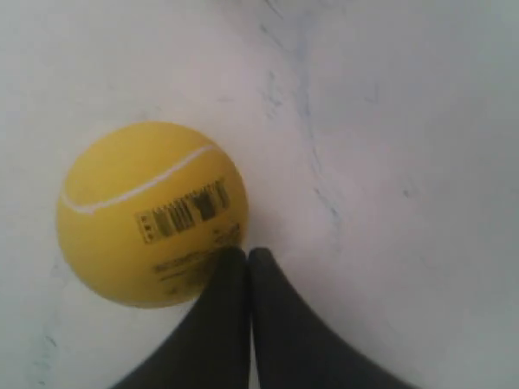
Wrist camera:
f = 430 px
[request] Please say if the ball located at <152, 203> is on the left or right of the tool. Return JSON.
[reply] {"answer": "left"}
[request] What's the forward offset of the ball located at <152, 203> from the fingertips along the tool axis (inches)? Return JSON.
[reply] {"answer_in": 0.2}
